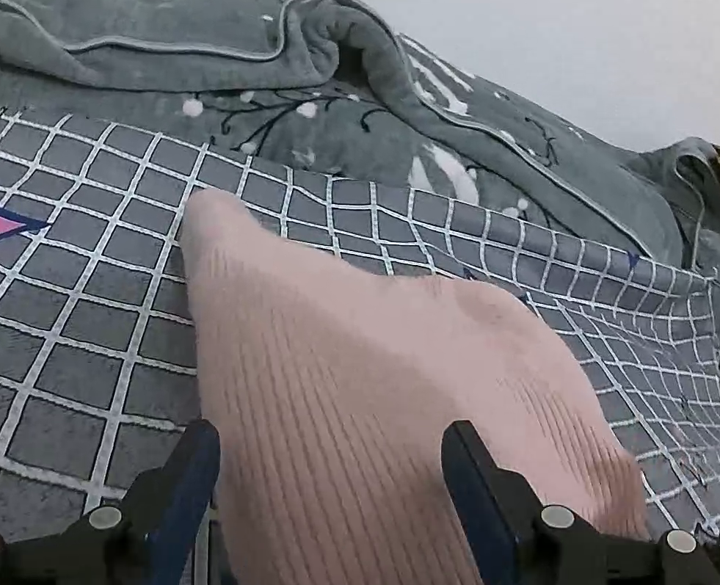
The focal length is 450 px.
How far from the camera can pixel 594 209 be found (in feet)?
1.691

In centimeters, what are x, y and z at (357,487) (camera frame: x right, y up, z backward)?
(0.0, -5.3, -11.6)

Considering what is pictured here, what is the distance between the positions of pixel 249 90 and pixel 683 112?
3.363ft

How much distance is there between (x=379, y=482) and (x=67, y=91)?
0.421m

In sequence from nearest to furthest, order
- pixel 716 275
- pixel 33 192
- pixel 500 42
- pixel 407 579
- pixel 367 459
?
pixel 407 579 → pixel 367 459 → pixel 33 192 → pixel 716 275 → pixel 500 42

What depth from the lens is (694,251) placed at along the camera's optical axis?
567 millimetres

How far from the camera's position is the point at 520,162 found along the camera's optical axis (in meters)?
0.498

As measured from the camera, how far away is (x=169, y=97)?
37.5 centimetres

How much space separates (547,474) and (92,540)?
6.25 inches

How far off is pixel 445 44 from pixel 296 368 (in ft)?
2.609

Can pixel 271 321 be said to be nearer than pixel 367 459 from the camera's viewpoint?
No

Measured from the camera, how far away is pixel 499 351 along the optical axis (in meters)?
0.229

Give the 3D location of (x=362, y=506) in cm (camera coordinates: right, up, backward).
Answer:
(0.1, -5.7, -11.1)

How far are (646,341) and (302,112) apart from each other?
498 millimetres

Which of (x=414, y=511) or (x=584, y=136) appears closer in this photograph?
(x=414, y=511)

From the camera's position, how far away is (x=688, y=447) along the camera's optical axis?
0.320m

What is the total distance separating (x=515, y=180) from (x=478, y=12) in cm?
45.4

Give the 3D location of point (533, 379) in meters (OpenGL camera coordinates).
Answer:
(0.088, -0.043, -0.214)

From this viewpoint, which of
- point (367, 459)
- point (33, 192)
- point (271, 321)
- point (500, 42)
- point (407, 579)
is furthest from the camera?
point (500, 42)

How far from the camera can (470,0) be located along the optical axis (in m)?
0.702

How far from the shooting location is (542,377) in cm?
21.8

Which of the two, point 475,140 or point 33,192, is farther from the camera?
point 475,140

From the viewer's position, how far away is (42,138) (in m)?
0.282
